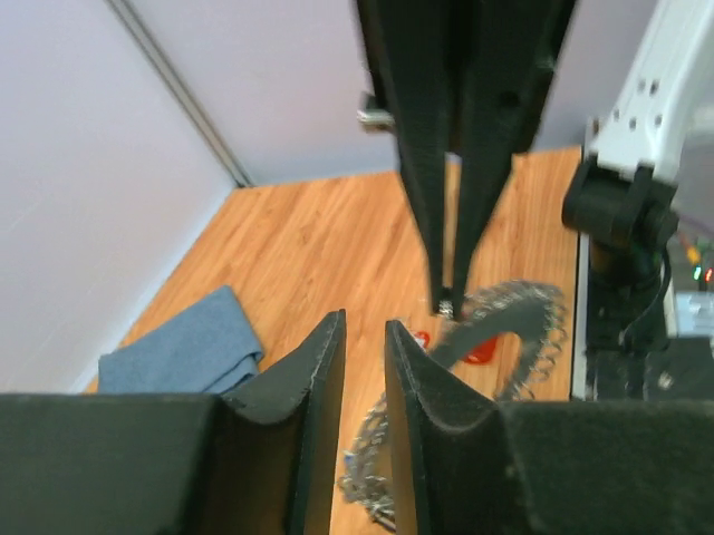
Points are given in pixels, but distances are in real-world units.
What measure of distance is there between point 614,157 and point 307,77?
566 mm

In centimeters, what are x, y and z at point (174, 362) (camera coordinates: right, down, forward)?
(-27.7, 13.3, 63.3)

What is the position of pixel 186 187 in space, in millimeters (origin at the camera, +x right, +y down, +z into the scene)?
(-368, -174, 903)

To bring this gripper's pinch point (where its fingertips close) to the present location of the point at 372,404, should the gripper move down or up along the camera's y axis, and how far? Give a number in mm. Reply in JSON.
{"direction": "down", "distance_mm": 130}

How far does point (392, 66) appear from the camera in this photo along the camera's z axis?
0.434ft

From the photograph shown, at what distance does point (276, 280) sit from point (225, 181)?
40.5 centimetres

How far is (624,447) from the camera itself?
0.106 ft

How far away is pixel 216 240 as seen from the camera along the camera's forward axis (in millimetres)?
859

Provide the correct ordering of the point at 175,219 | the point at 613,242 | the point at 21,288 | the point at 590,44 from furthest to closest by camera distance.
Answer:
1. the point at 175,219
2. the point at 21,288
3. the point at 590,44
4. the point at 613,242

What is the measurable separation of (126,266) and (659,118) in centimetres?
81.3

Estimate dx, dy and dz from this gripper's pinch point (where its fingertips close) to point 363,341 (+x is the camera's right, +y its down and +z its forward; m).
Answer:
(0.000, 0.070, 0.403)

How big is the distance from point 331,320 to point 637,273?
409mm

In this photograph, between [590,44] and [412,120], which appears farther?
[590,44]

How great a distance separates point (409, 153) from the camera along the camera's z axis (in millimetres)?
147

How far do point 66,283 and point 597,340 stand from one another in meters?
0.77

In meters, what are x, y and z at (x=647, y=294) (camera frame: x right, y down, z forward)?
(0.289, 0.024, 0.440)

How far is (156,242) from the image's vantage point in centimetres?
84.2

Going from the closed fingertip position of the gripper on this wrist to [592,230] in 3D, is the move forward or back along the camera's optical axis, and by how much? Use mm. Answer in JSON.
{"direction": "forward", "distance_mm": 246}

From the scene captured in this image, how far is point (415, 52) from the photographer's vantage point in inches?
5.05

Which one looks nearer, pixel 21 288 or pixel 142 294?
pixel 21 288

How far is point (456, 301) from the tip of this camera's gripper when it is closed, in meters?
0.04

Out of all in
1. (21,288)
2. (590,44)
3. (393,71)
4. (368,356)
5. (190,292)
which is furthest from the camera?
(190,292)

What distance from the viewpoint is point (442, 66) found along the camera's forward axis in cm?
13.0

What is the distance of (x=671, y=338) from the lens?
1.347 feet

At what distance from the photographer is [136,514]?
0.03 m

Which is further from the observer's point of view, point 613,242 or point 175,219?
point 175,219

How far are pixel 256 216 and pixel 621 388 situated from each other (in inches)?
26.97
